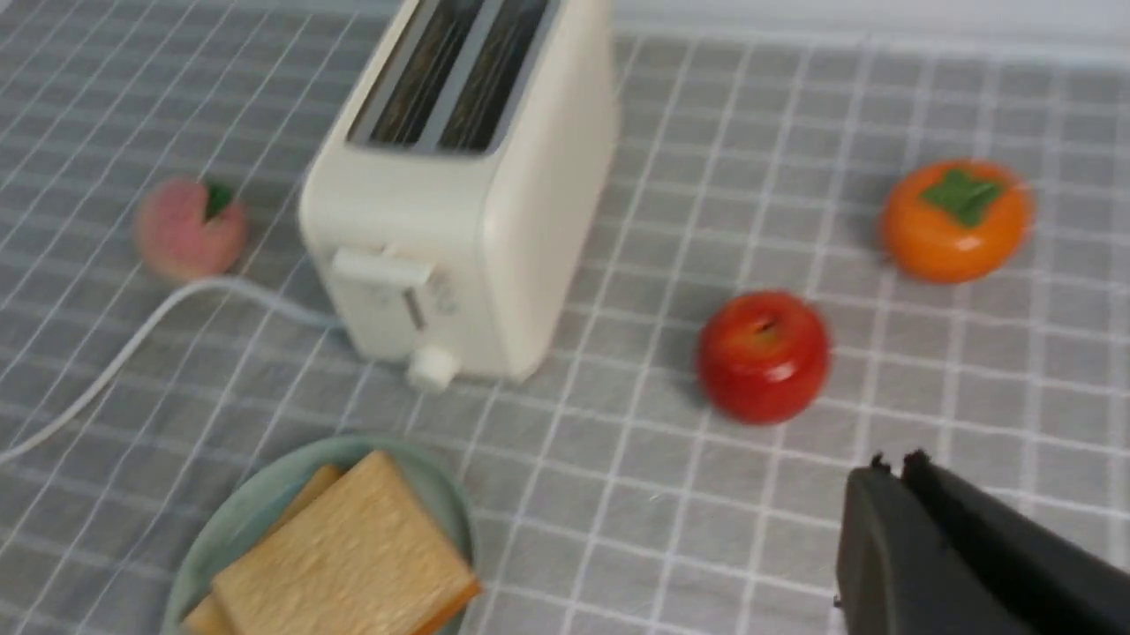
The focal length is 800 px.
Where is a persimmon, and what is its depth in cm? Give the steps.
Position in the image: (955, 219)
Edges: (956, 159), (956, 283)
Apparent span = 283 − 159 = 124 px
Physical span ≈ 8.0 cm
Depth = focal length × physical span / apparent span = 800 × 8.0 / 124 = 51.6 cm
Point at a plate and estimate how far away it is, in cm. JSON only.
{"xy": [237, 526], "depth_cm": 50.9}
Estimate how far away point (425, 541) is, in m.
0.430
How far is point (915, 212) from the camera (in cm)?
50.5
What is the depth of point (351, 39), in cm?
77.7
